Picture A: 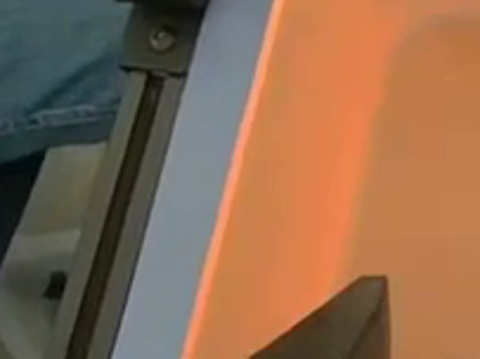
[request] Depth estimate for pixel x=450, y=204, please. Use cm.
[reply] 19.9 cm
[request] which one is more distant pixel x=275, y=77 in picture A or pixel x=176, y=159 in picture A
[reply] pixel x=176, y=159 in picture A
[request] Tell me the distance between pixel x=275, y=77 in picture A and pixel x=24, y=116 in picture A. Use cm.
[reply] 42.5 cm
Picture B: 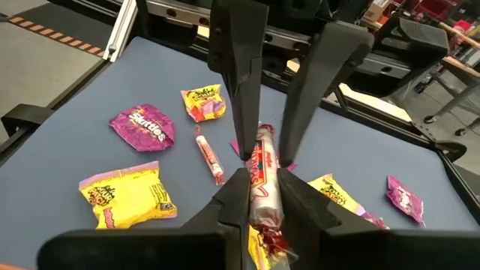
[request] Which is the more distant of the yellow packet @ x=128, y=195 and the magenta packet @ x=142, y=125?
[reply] the magenta packet
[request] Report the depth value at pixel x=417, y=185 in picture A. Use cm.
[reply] 20.4 cm
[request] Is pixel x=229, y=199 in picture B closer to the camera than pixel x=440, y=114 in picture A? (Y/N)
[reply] Y
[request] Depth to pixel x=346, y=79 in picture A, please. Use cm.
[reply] 19.6 cm
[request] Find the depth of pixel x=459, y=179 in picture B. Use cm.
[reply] 52.1 cm
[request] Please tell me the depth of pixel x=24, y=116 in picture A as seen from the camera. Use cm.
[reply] 55.8 cm
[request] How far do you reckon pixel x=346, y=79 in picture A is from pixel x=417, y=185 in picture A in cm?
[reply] 3.5 cm
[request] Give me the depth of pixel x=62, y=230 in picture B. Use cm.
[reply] 20.9 cm
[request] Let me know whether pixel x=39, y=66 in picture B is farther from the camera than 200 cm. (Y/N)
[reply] N
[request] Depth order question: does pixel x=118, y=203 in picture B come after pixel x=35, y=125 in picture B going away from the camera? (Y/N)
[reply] N
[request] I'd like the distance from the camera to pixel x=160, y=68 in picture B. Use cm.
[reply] 42.1 cm
